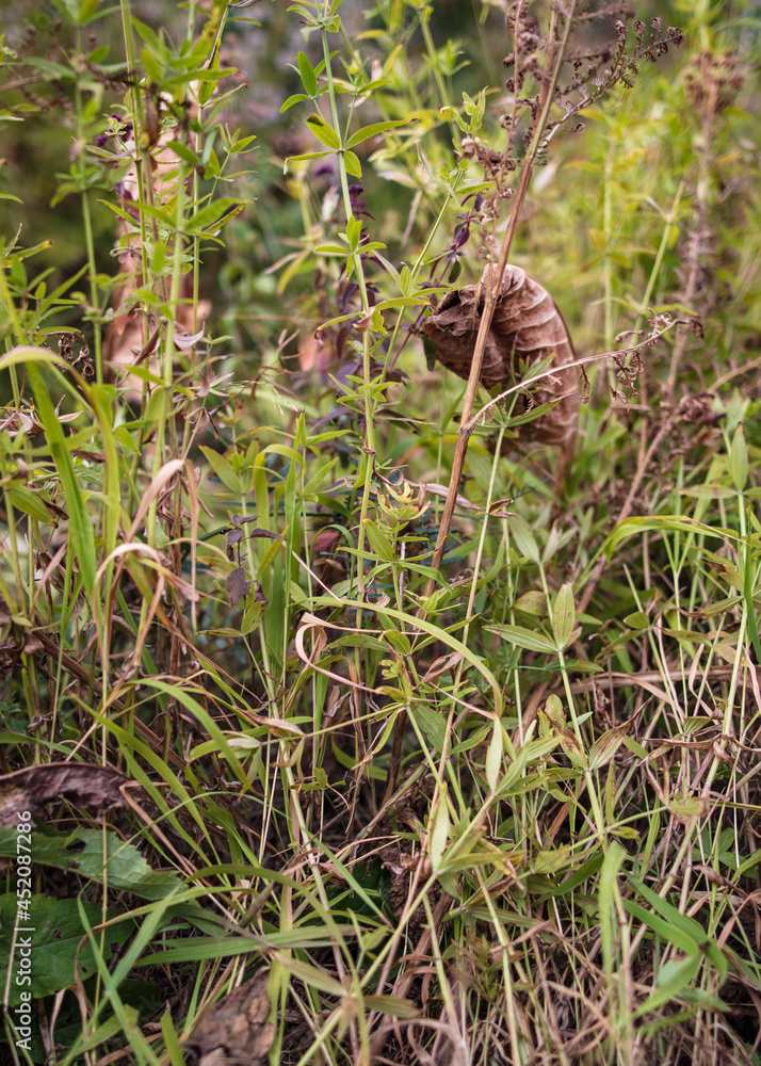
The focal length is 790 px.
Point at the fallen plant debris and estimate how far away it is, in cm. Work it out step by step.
Pixel: (514, 349)
Opposite edges: (460, 289), (578, 421)
Size in pixels = sqrt((578 - 460)^2 + (421 - 289)^2) = 177 px
True size ≈ 10.6 cm
Depth = focal length * true size / size in pixels = 790 * 10.6 / 177 = 47.3 cm
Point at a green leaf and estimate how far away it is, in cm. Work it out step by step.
Pixel: (660, 527)
Opposite edges: (611, 533), (729, 530)
Size in pixels = sqrt((729 - 611)^2 + (533 - 530)^2) = 118 px
True size ≈ 6.6 cm
Depth = focal length * true size / size in pixels = 790 * 6.6 / 118 = 44.2 cm
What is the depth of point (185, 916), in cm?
37.4
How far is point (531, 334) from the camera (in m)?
0.476
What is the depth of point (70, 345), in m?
0.440
